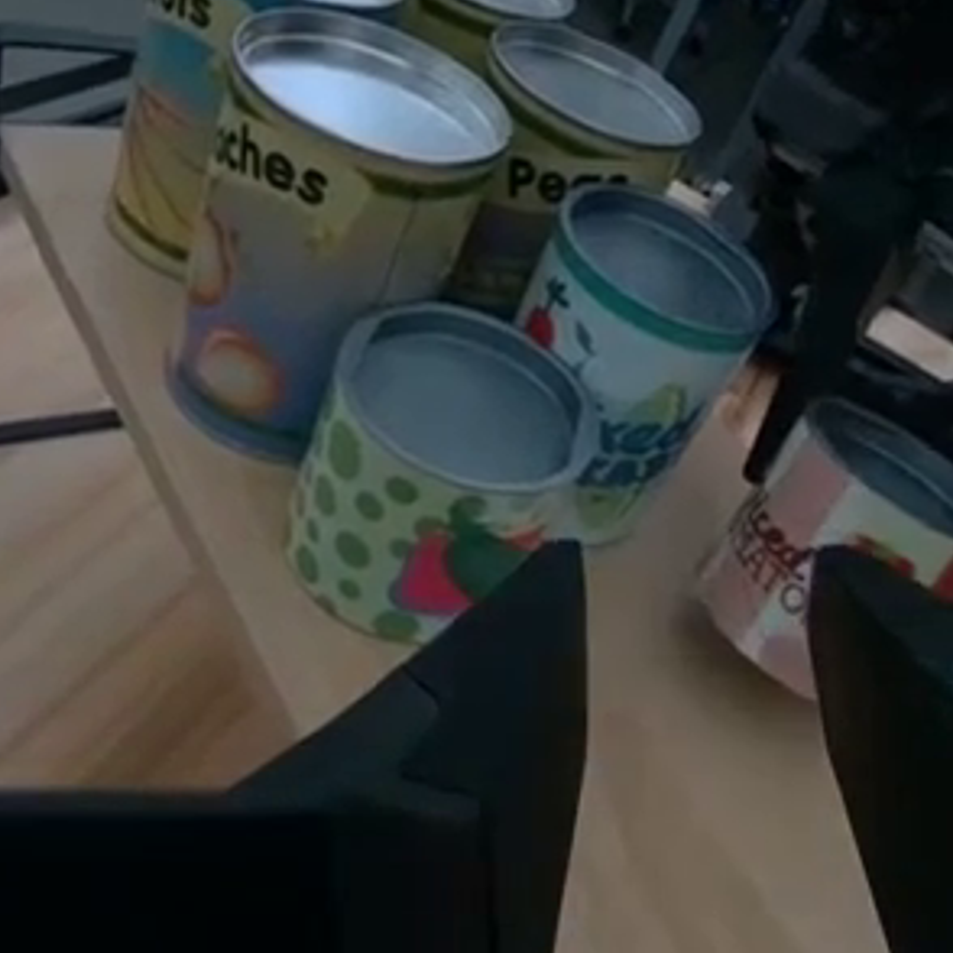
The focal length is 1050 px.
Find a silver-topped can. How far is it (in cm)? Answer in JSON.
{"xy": [361, 134], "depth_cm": 22.8}
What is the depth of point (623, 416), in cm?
27.2
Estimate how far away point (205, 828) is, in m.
0.034
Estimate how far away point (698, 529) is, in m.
0.338
